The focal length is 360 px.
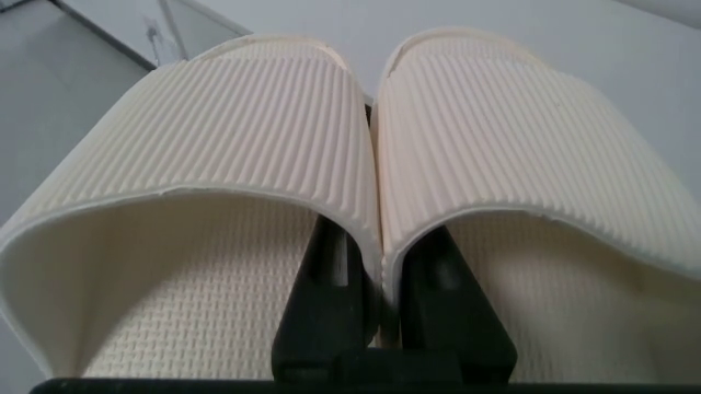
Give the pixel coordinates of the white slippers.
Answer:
(252, 120)

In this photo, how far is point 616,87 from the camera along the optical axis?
42.7cm
